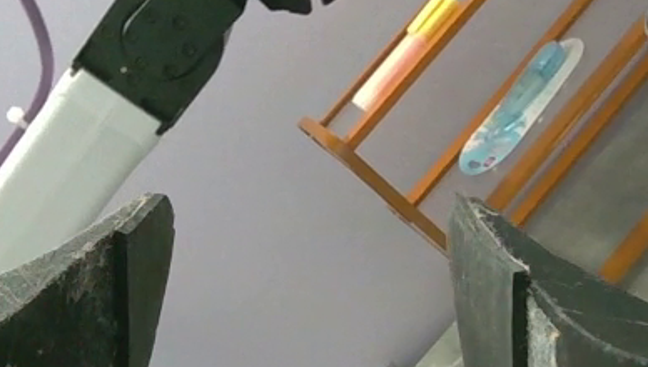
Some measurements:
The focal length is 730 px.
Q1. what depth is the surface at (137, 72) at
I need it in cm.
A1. roughly 34.9 centimeters

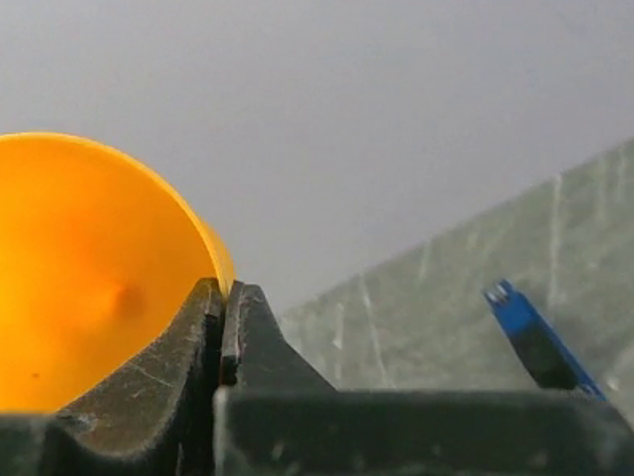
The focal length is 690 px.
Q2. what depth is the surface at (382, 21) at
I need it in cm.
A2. roughly 62.6 centimeters

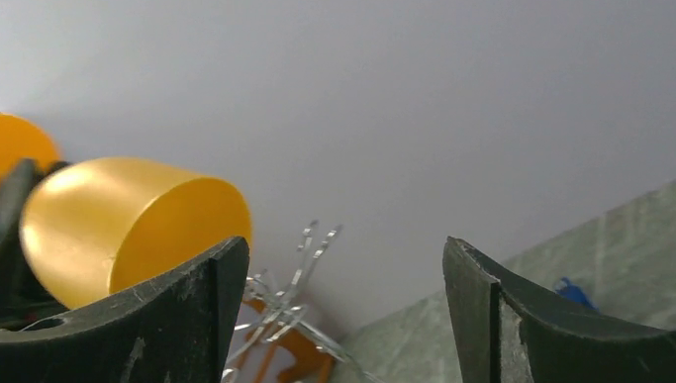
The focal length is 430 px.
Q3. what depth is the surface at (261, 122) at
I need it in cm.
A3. roughly 77.4 centimeters

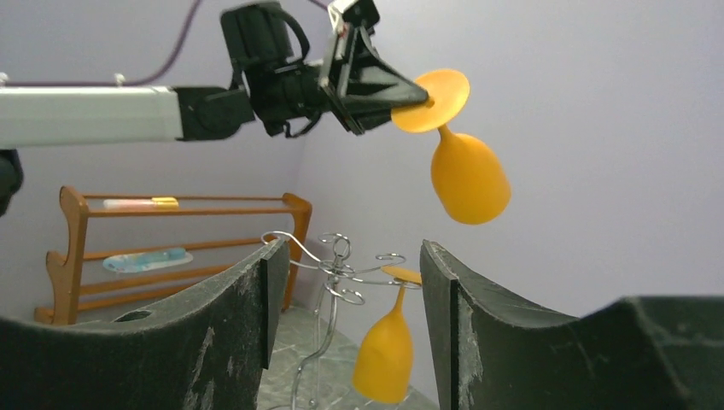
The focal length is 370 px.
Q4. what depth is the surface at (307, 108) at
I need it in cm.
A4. roughly 40.2 centimeters

